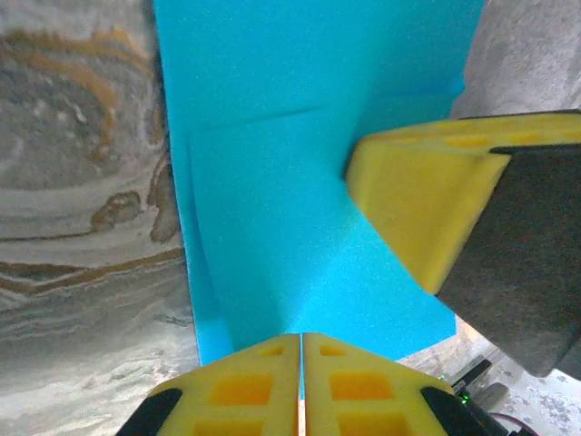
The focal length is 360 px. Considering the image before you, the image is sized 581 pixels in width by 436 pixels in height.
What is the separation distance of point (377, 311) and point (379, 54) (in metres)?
0.098

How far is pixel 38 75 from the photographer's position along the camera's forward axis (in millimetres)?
51

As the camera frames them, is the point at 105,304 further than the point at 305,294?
No

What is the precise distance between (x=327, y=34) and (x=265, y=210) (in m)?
0.043

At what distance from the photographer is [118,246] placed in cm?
7.1

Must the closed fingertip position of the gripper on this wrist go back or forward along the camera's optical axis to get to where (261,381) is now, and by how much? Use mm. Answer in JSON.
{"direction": "back", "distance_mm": 23}

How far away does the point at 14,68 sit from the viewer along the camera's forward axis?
0.160 feet

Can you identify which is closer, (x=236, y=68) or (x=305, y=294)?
(x=236, y=68)

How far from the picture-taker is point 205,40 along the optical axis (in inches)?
2.44

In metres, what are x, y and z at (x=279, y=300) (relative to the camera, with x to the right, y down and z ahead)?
(-0.005, 0.025, 0.110)

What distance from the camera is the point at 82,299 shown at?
7.2 centimetres

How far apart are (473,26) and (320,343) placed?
0.332ft

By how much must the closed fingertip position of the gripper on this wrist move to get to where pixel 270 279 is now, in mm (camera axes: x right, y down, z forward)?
(-9, -17, 11)

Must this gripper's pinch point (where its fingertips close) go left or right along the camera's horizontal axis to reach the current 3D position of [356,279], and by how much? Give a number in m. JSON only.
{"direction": "right", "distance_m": 0.020}

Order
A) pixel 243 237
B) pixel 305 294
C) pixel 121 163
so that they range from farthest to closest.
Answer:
pixel 305 294 > pixel 243 237 > pixel 121 163

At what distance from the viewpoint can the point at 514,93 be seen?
0.145m

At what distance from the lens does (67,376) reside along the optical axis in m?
0.079

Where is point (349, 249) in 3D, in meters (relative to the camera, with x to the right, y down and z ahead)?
(0.018, 0.010, 0.118)

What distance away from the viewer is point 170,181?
71 millimetres

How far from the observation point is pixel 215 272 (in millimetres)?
90

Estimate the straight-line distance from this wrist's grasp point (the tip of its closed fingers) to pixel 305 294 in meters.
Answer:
0.024

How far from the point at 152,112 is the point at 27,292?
40 millimetres

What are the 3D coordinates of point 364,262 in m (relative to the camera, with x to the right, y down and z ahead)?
(0.024, 0.016, 0.125)

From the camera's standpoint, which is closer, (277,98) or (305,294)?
(277,98)

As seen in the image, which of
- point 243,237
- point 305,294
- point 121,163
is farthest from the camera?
point 305,294

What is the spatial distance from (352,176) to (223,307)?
5.1cm

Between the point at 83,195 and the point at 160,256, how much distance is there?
0.072ft
